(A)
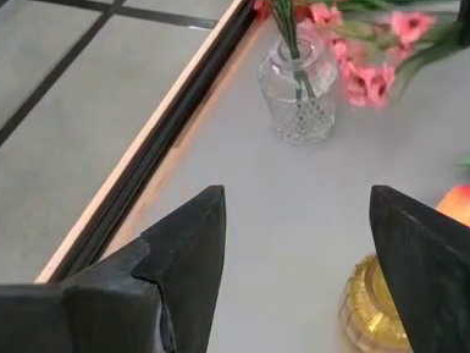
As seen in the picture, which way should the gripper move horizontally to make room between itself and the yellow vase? Left.
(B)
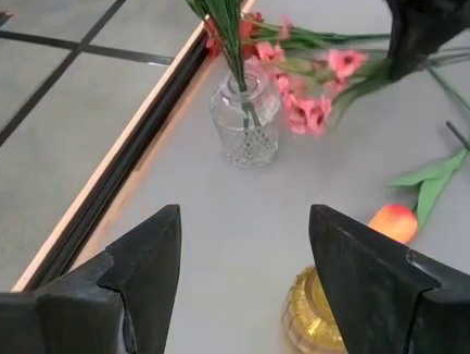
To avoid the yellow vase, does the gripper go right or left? Left.
